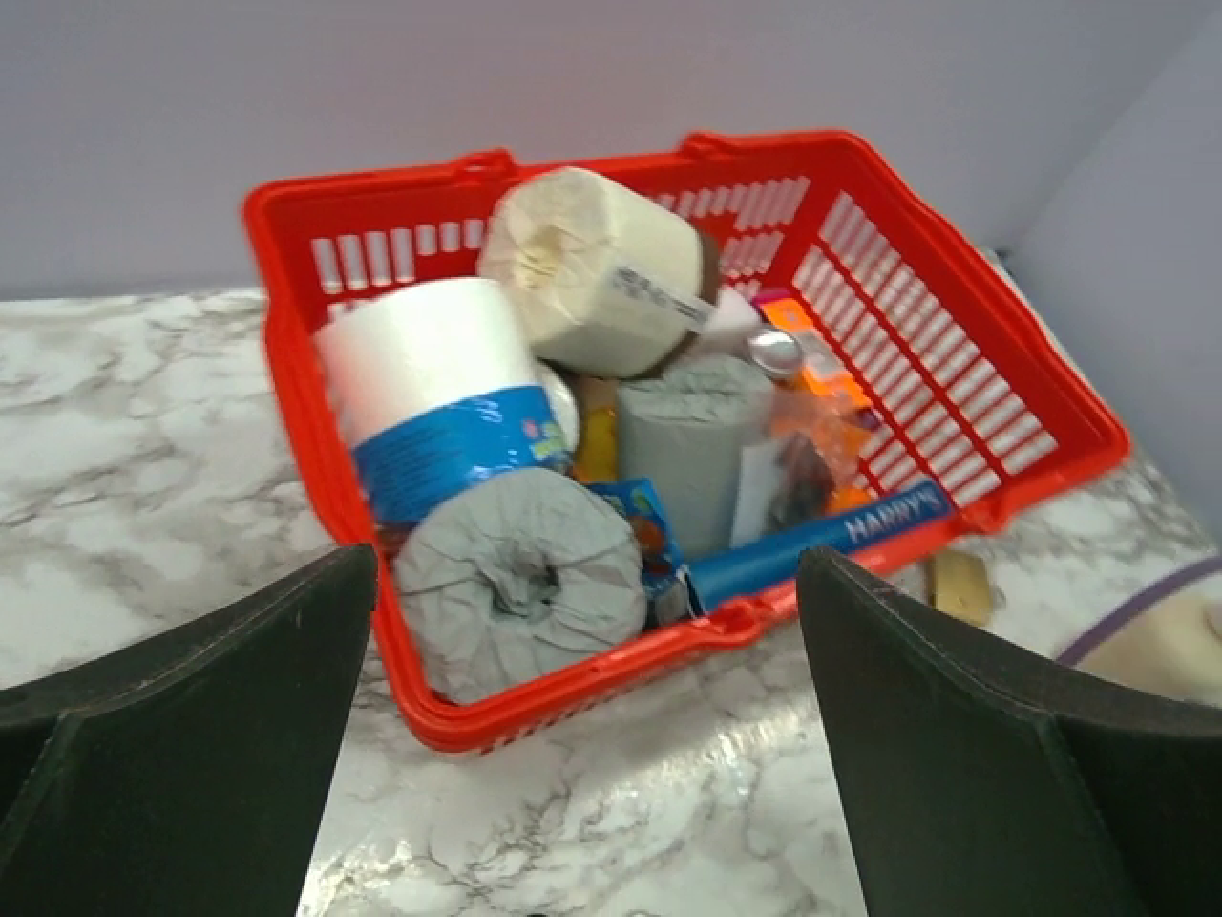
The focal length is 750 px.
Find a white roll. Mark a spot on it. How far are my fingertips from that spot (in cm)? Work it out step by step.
Where the fingertips would meet: pixel (584, 562), depth ≈ 14.9 cm
White roll: pixel (600, 268), depth ≈ 41.2 cm
Forward = object depth - fingertip depth = 41.2 - 14.9 = 26.3 cm
Right of the fingertips ≈ -0.2 cm
Down from the fingertips ≈ -12.9 cm
Distance = √(forward² + right² + down²) = √(26.3² + (-0.2)² + (-12.9)²) = 29.3 cm
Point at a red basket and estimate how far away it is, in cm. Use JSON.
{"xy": [986, 415], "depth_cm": 51.8}
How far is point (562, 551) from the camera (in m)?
0.332
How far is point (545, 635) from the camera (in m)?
0.329
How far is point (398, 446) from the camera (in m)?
0.363
